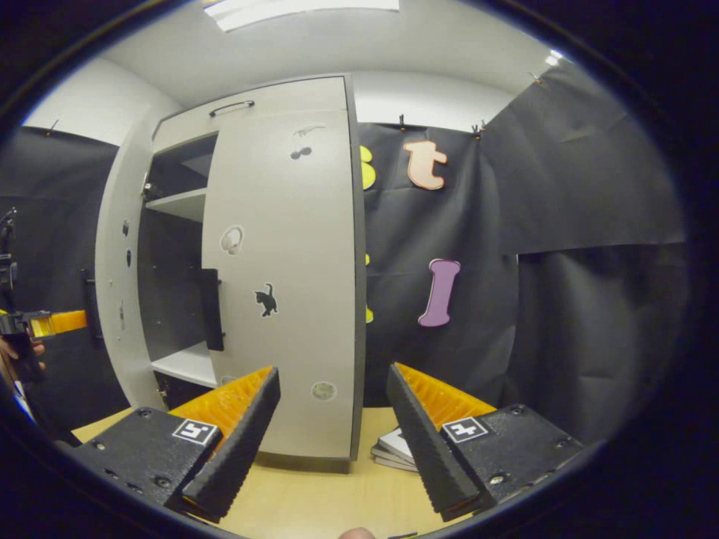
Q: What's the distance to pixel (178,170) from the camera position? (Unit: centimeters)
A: 48.7 cm.
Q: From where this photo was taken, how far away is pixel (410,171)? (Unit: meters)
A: 0.927 m.
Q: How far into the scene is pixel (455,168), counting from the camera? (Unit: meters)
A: 0.924 m.
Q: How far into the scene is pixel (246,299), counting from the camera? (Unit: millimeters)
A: 359 mm.
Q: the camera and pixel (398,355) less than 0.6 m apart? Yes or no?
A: No.
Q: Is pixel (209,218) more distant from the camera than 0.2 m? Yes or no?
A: Yes.
